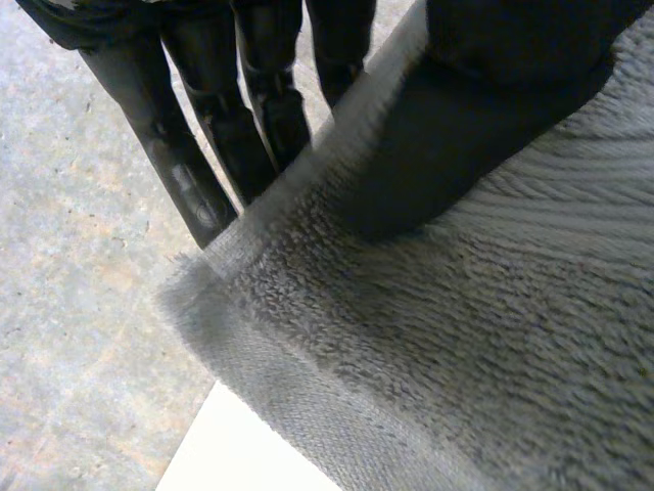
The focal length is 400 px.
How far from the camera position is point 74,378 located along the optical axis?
1.350 feet

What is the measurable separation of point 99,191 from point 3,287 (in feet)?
0.420

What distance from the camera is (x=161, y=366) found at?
44.0 centimetres

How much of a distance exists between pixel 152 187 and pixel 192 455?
0.910 ft

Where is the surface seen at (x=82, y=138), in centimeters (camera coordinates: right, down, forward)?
(-25.0, -11.2, 40.4)

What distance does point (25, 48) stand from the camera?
384 mm

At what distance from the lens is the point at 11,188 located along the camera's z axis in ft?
1.265

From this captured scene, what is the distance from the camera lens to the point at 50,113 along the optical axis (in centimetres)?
39.4

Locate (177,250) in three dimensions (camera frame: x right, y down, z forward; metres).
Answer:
(-0.166, 0.001, 0.440)

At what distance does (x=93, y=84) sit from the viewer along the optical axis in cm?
40.5

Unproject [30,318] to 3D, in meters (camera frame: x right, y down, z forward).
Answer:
(-0.297, 0.069, 0.396)

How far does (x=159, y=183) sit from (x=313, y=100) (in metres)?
0.204

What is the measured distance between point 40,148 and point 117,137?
0.070 meters

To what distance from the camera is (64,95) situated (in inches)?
15.63

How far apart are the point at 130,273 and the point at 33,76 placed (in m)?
0.213

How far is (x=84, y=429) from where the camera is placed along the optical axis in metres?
0.417

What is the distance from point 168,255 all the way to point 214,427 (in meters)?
0.185

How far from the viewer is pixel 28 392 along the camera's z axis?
398 millimetres
